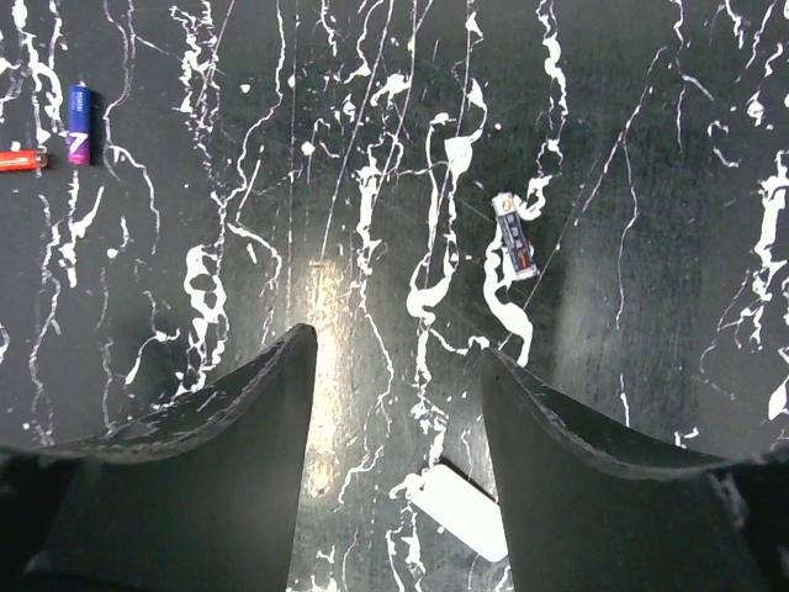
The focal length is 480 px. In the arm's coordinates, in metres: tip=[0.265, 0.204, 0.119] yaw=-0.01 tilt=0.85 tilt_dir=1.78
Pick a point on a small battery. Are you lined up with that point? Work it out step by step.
Small battery: at (78, 93)
Spot straight below the gripper: (444, 329)
Offset right in the image ~ -0.204 m
Offset up in the image ~ 0.133 m
Image right, in the arm's axes = (cos(yaw), sin(yaw)) = (cos(-0.01), sin(-0.01)) = (1.000, -0.010)
Image up, in the arm's axes = (-sin(yaw), cos(yaw)) = (0.010, 1.000)
Move = offset right * image right + offset up * image up = -0.204 * (1.000, -0.010) + 0.133 * (0.010, 1.000) = (-0.203, 0.135) m
New position = tip + move = (0.265, 0.204) + (-0.203, 0.135) = (0.062, 0.339) m
Length of the move = sqrt((-0.203)**2 + 0.135**2) = 0.244 m
Lined up (within 0.02 m)? 0.244 >= 0.02, so no
